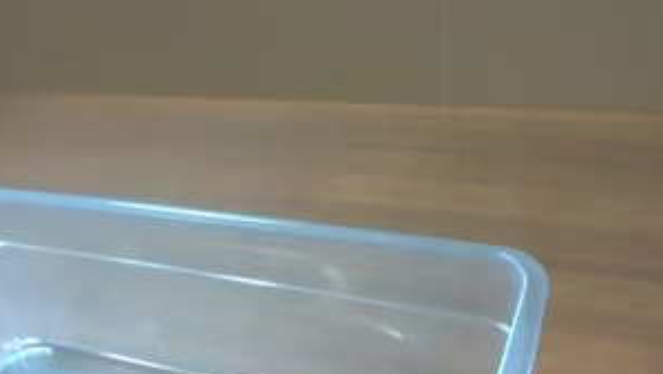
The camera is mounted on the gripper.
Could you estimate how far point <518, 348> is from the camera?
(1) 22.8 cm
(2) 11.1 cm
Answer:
1
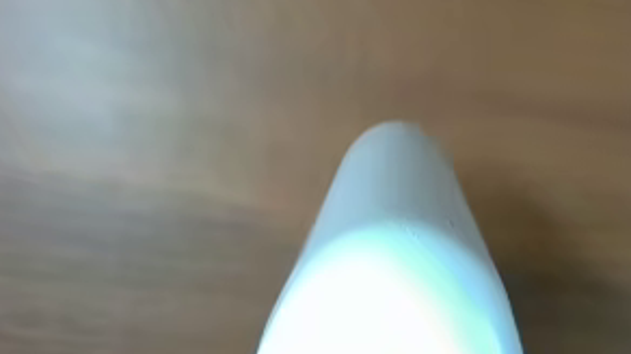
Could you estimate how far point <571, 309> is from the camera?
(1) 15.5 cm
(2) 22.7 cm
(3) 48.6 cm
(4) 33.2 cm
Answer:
2
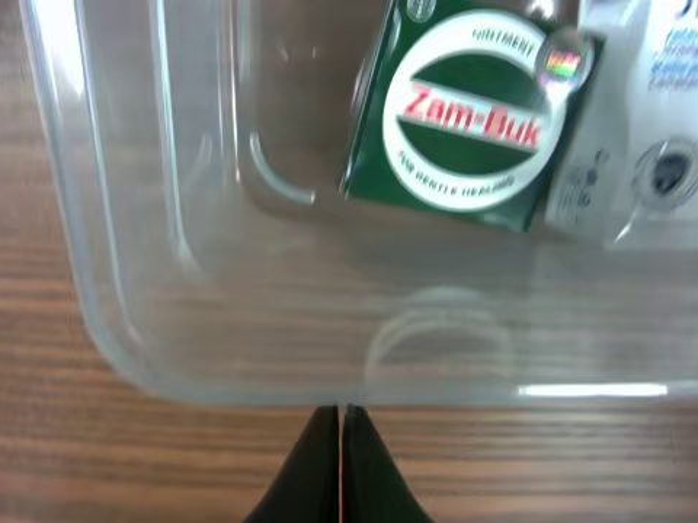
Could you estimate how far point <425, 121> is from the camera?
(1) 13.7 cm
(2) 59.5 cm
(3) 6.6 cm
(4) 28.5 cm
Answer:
1
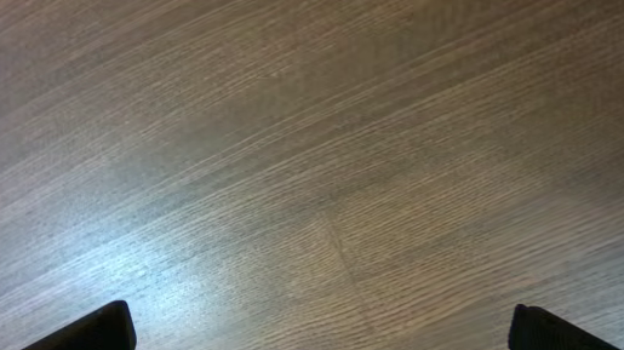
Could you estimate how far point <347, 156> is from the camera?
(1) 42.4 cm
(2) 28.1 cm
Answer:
2
